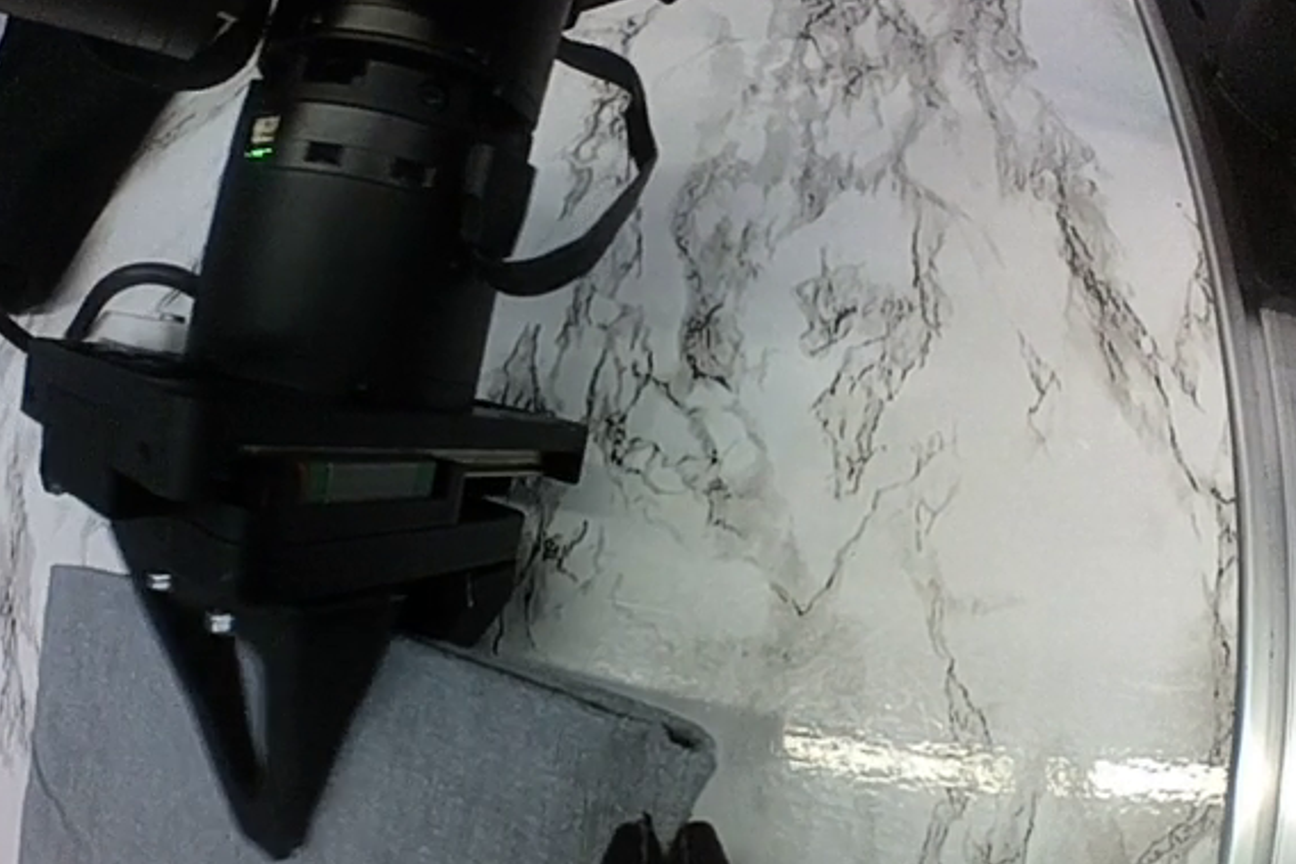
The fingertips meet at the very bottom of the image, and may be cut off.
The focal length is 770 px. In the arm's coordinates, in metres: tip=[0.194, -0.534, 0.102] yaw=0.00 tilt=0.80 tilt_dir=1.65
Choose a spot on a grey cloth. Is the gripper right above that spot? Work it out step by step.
Grey cloth: pixel (487, 780)
Where the gripper would land: (681, 833)
Offset right in the image ≈ -0.034 m
Offset up in the image ≈ 0.008 m
Image right, in the arm's axes = (cos(yaw), sin(yaw)) = (cos(0.00), sin(0.00)) = (1.000, 0.000)
Image up, in the arm's axes = (-sin(yaw), cos(yaw)) = (0.000, 1.000)
Move = offset right · image right + offset up · image up = -0.034 · (1.000, 0.000) + 0.008 · (0.000, 1.000) = (-0.034, 0.008) m
Target = tip + move = (0.194, -0.534) + (-0.034, 0.008) = (0.160, -0.526) m
Distance to move = √((-0.034)² + 0.008²) = 0.035 m
Lined up (within 0.02 m)? 0.035 ≥ 0.02, so no
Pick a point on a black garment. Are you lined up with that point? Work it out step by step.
Black garment: pixel (19, 172)
Where the gripper would land: (681, 833)
Offset right in the image ≈ -0.280 m
Offset up in the image ≈ 0.218 m
Image right, in the arm's axes = (cos(yaw), sin(yaw)) = (cos(0.00), sin(0.00)) = (1.000, 0.000)
Image up, in the arm's axes = (-sin(yaw), cos(yaw)) = (0.000, 1.000)
Move = offset right · image right + offset up · image up = -0.280 · (1.000, 0.000) + 0.218 · (0.000, 1.000) = (-0.280, 0.218) m
Target = tip + move = (0.194, -0.534) + (-0.280, 0.218) = (-0.086, -0.316) m
Distance to move = √((-0.280)² + 0.218²) = 0.355 m
Lined up (within 0.02 m)? 0.355 ≥ 0.02, so no
